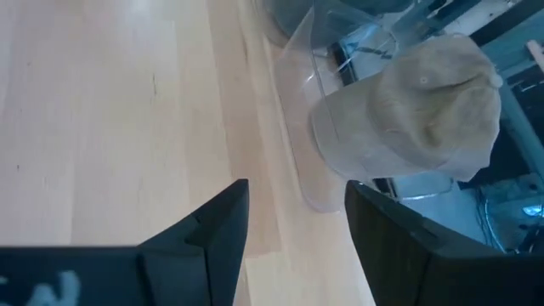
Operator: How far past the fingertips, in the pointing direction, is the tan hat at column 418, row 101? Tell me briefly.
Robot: Approximately 23.4cm.
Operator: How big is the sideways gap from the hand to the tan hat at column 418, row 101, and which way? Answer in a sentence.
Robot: That's 16.5cm right.
